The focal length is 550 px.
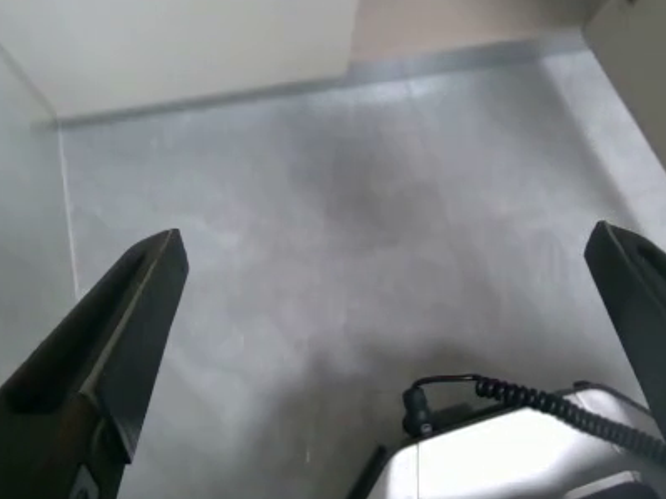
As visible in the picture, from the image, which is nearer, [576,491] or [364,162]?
[576,491]

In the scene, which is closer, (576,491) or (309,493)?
(576,491)

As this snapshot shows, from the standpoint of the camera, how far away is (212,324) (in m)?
0.748

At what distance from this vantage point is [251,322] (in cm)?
74.8

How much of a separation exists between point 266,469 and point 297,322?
197 millimetres

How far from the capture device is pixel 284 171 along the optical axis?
0.804 metres

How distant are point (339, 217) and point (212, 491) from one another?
0.408 m

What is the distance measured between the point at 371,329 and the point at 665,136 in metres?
0.461

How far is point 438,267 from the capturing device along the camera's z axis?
30.70 inches

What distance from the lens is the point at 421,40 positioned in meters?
0.752

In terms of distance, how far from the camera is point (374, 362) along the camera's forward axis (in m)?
0.740

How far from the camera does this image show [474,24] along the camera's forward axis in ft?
2.517

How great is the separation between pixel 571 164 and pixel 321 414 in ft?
1.776

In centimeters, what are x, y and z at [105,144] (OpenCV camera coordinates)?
(-31.7, -14.7, 77.5)

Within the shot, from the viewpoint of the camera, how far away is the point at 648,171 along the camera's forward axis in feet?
2.803

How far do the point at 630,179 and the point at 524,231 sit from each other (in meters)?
0.206

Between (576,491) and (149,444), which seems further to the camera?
(149,444)

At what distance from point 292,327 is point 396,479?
29.3 centimetres

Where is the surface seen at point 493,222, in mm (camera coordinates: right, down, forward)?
(240, -39, 808)

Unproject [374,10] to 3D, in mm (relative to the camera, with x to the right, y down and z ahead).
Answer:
(58, -326, 753)

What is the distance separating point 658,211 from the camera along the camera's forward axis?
84.2cm
